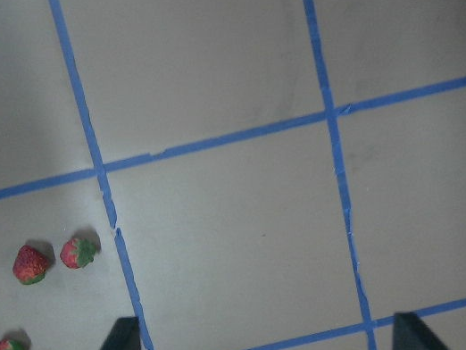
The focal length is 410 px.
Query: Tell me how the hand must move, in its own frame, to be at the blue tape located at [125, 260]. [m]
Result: left: 0.130, down: 0.063 and forward: 0.278
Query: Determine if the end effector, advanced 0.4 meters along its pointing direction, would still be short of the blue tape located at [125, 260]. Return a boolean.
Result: False
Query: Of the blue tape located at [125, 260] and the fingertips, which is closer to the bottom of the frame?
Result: The fingertips
